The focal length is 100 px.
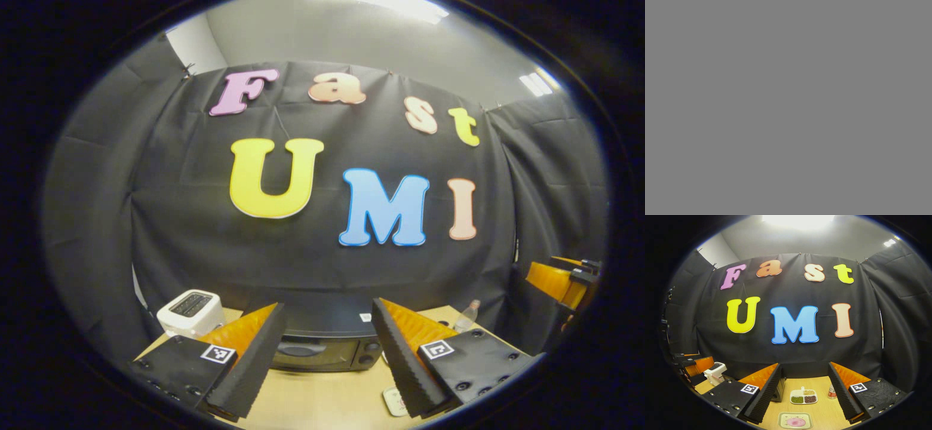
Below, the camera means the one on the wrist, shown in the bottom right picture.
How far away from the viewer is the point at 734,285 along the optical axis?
735 mm

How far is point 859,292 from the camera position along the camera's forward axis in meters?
0.688

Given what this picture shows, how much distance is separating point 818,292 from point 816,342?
0.447 m

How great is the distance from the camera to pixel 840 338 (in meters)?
0.657

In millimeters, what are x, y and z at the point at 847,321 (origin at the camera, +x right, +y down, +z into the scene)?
(469, -18, 668)

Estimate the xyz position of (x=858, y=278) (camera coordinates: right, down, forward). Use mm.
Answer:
(710, -547, 710)

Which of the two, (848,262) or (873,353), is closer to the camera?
(873,353)

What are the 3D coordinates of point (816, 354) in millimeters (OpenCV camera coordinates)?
(207, 271, 657)

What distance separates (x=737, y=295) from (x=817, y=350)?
0.836 m

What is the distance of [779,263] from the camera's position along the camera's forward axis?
29.84 inches

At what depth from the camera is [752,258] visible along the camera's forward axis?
778 mm

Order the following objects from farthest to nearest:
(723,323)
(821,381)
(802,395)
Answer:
1. (723,323)
2. (821,381)
3. (802,395)

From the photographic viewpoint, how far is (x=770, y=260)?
30.59 inches

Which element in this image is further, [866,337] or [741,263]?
[741,263]

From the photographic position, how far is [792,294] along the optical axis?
2.334 ft

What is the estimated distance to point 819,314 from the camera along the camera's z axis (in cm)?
68.6

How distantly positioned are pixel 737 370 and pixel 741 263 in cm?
118.9

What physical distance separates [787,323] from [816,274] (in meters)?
0.561

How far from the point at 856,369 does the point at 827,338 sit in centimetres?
47.1

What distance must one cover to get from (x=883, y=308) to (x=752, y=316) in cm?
117.3

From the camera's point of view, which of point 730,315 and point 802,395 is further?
point 730,315

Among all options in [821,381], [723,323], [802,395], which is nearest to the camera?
[802,395]

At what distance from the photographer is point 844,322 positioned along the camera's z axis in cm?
66.8
